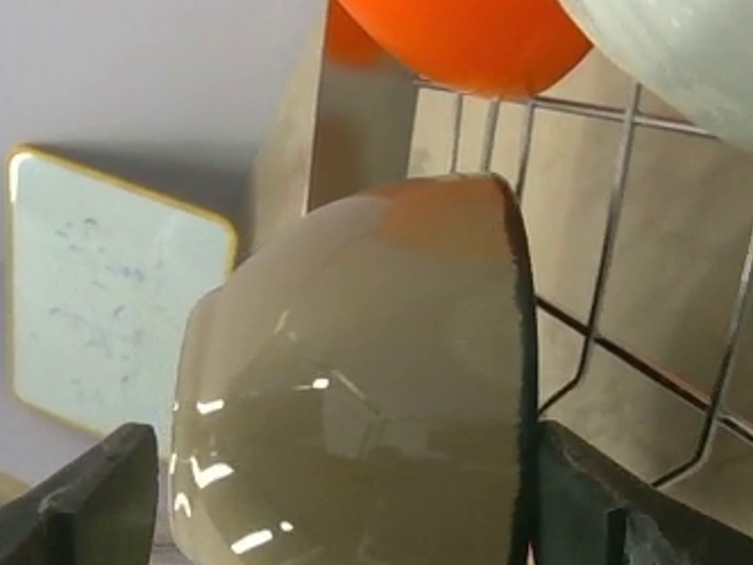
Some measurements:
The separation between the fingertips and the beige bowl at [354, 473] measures 1 in.
